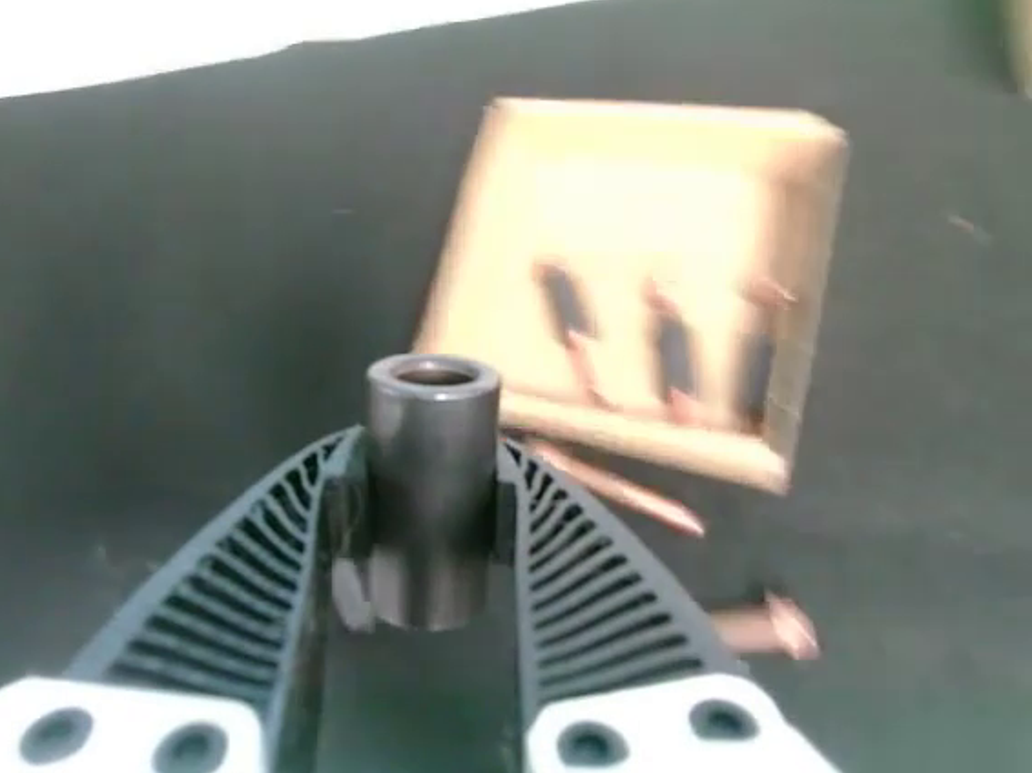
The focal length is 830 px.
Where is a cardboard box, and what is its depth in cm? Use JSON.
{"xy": [701, 197], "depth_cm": 39.9}
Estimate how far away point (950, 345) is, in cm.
34.3
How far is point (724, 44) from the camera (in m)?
0.436
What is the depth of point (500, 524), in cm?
12.5
